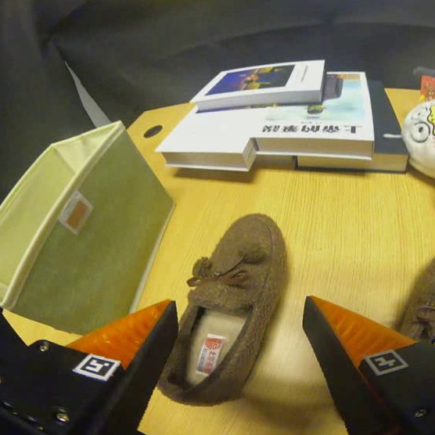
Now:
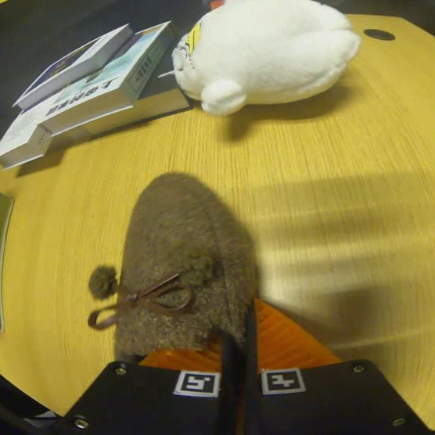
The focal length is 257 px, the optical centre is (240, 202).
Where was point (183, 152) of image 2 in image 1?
[408, 212]
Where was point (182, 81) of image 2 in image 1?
[416, 152]
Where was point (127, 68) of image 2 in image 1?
[365, 119]
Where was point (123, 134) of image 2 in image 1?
[340, 176]
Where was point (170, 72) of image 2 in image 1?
[398, 136]
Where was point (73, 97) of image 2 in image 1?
[302, 125]
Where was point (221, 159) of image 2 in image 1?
out of view
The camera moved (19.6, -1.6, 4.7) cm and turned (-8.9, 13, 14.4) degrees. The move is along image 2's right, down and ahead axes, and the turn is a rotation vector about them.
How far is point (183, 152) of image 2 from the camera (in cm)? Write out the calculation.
Same point in image 1: (408, 212)
Lens distortion: too large to triangulate
Depth by eye ~ 25.8 cm
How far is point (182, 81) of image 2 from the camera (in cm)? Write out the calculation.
Same point in image 1: (416, 152)
Lens distortion: too large to triangulate
Depth by eye ~ 24.3 cm
